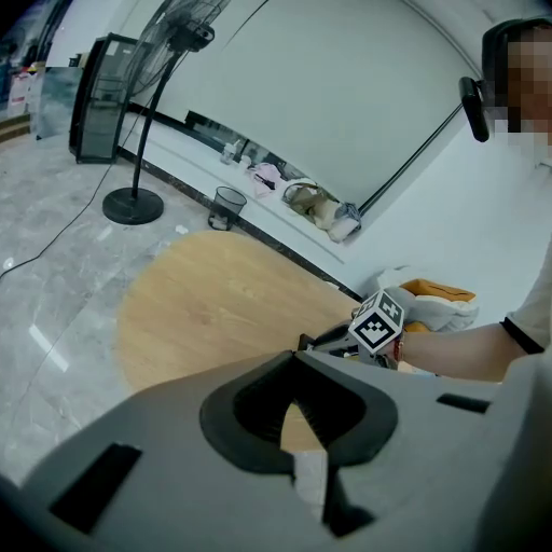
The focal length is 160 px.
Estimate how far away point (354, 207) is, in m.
1.209
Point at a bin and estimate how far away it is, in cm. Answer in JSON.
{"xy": [225, 208], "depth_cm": 105.6}
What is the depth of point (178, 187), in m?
1.110
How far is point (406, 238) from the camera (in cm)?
116.5
